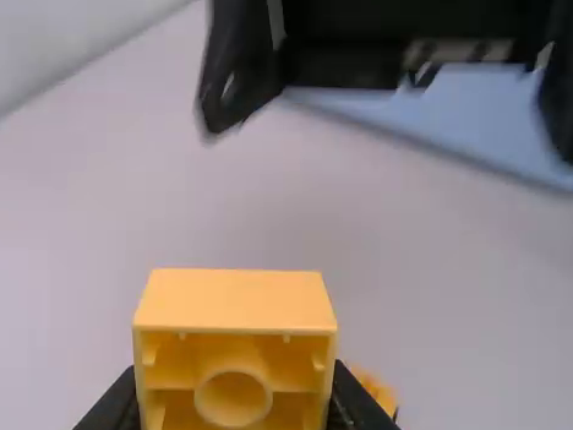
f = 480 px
**Question:** Specify the displacement of the fingertips to the block near column 236, row 344, resolved along the gripper's left-right, up-down and forward-back axes. Reply in plain English.
**Answer:** 0.0 inches left, 0.8 inches up and 0.4 inches back, relative to the hand.

